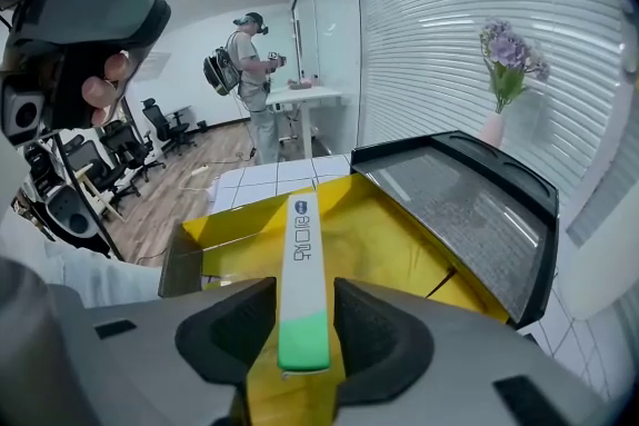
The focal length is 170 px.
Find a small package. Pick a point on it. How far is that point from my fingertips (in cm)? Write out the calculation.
Where the fingertips would meet: pixel (294, 275), depth ≈ 10.7 cm
Small package: pixel (305, 280), depth ≈ 8.0 cm
Forward = object depth − fingertip depth = 8.0 − 10.7 = -2.7 cm
Right of the fingertips ≈ 0.7 cm
Down from the fingertips ≈ -1.0 cm
Total distance = √(forward² + right² + down²) = √((-2.7)² + 0.7² + (-1.0)²) = 3.0 cm
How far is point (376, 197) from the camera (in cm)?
21.5
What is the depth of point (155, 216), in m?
1.373
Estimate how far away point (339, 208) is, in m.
0.205
